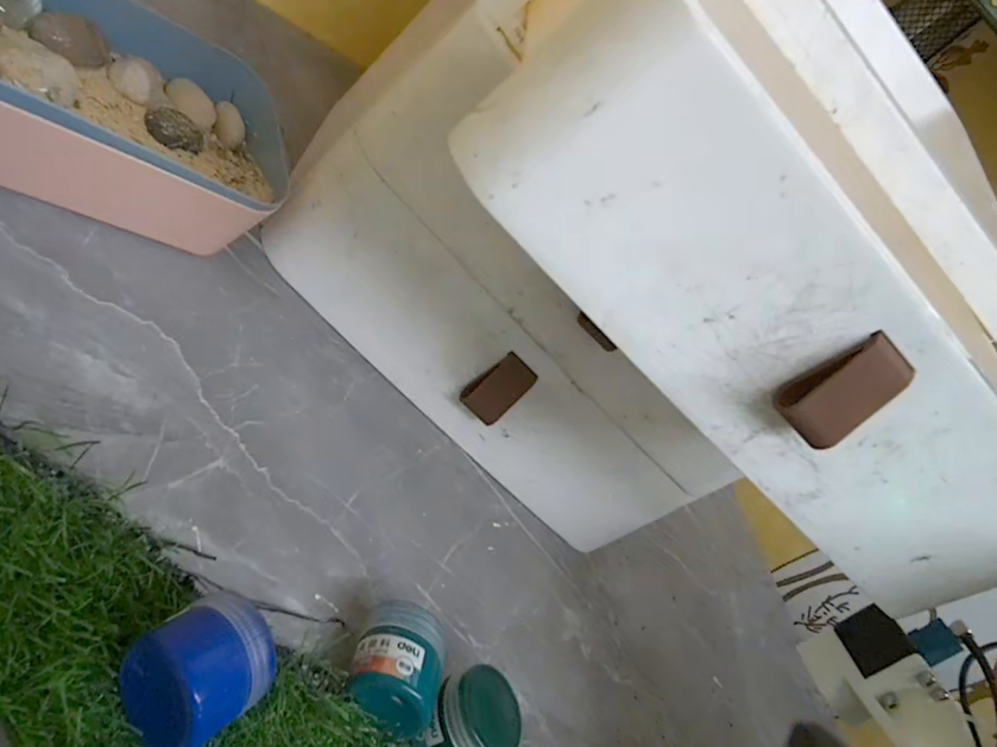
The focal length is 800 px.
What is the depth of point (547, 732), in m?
0.37
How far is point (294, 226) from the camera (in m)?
0.40
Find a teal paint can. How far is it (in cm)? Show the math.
Location: (404, 641)
Edges: (352, 661), (442, 677)
Size in pixels = √((442 − 352)² + (677 − 661)²) = 91 px
Actual size ≈ 3.4 cm
Distance from the camera = focal length × actual size ÷ size in pixels = 800 × 3.4 ÷ 91 = 29.9 cm
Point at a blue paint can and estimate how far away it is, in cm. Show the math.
Location: (199, 666)
Edges: (164, 624), (232, 720)
Size in pixels = √((232 − 164)² + (720 − 624)²) = 118 px
Actual size ≈ 3.1 cm
Distance from the camera = focal length × actual size ÷ size in pixels = 800 × 3.1 ÷ 118 = 21.0 cm
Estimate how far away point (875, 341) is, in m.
0.24
